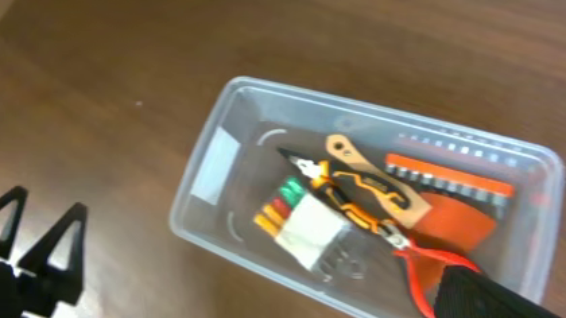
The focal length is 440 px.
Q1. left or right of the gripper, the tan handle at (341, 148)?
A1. Right

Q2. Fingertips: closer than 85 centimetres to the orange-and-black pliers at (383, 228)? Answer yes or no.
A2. Yes

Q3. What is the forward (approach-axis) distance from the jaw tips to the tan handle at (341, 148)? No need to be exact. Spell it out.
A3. Thirty-seven centimetres

